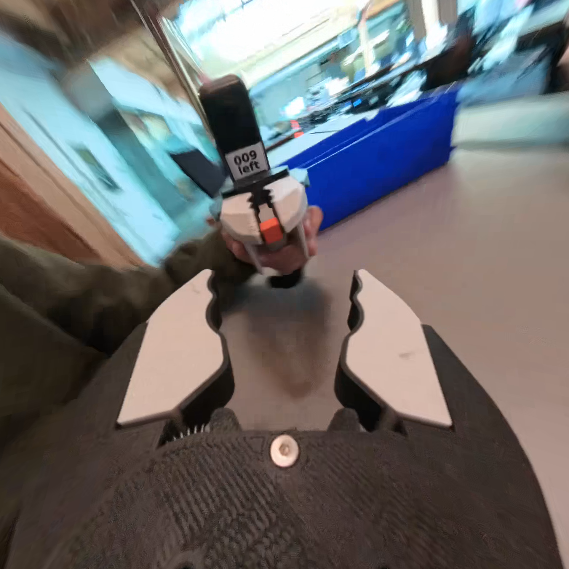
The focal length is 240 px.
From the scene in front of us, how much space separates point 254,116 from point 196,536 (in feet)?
0.878

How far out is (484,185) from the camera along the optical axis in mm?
307

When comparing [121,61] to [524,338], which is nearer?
[524,338]

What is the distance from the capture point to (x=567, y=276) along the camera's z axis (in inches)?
6.72

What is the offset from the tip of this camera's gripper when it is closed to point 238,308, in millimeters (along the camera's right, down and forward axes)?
(-65, 42, 193)

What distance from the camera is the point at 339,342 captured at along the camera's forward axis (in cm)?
21.4

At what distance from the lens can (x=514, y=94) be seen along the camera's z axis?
275.5cm

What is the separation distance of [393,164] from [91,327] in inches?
20.00

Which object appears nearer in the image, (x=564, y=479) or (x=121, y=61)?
(x=564, y=479)

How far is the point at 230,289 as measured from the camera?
0.347m

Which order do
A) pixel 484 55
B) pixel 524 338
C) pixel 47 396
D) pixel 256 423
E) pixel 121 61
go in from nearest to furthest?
pixel 524 338 < pixel 256 423 < pixel 47 396 < pixel 484 55 < pixel 121 61

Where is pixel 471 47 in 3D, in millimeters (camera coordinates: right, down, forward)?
(1992, -2521, 2536)

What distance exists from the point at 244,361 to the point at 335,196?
0.286 meters

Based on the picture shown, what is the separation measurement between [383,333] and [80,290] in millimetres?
393

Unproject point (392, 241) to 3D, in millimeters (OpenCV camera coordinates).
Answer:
(135, -54, 299)

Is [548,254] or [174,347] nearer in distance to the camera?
[174,347]

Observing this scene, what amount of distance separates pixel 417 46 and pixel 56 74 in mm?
5237

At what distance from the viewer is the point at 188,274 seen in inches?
12.41

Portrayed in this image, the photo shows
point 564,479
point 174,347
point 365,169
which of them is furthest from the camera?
point 365,169

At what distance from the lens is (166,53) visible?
389.2 cm

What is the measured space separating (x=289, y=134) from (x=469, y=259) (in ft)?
9.967

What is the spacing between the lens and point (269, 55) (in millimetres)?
4758

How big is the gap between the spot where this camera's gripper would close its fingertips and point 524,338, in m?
0.158

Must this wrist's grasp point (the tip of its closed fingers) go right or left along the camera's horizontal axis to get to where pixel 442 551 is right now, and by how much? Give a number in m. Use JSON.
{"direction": "right", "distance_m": 0.025}

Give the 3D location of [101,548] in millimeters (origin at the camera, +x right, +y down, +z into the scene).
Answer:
(-29, 42, 38)

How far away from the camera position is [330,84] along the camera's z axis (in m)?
4.764

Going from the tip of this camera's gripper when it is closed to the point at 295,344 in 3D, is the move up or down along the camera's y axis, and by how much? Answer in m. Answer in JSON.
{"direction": "down", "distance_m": 0.067}
